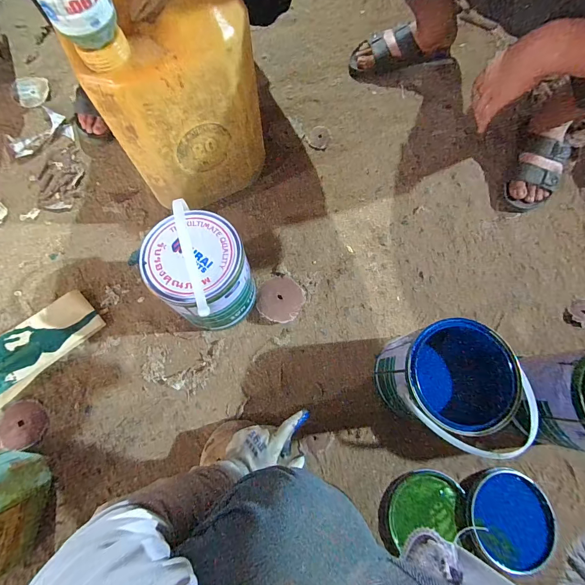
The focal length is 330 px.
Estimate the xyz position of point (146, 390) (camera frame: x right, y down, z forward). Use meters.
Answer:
(-0.285, 0.191, 0.639)

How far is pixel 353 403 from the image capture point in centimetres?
64.4

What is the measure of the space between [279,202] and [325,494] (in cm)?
63.0

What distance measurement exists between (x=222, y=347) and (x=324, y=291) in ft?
0.79

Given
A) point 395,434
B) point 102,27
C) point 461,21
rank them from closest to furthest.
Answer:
point 102,27, point 395,434, point 461,21

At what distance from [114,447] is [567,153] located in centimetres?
113.9

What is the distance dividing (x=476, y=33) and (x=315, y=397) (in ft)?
3.65

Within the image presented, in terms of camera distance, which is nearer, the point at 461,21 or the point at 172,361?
the point at 172,361

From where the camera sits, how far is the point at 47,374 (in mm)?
647

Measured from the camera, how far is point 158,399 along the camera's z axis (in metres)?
0.64

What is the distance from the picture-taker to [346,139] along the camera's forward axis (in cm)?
83.9

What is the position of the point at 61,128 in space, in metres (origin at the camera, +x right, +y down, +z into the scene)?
(-0.595, -0.422, 0.832)

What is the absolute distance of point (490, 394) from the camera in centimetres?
49.5

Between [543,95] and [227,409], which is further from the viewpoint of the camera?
[543,95]

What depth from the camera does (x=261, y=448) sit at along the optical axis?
518 mm

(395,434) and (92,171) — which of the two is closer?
(395,434)

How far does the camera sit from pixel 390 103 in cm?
87.6

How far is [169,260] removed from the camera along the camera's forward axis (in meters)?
0.52

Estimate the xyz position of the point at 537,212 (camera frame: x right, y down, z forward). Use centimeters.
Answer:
(56.1, -18.3, 76.1)

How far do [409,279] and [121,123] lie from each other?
0.60 m

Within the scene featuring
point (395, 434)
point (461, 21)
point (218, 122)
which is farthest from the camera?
point (461, 21)

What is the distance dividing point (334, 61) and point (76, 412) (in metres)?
1.08

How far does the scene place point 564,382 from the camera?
1.650ft
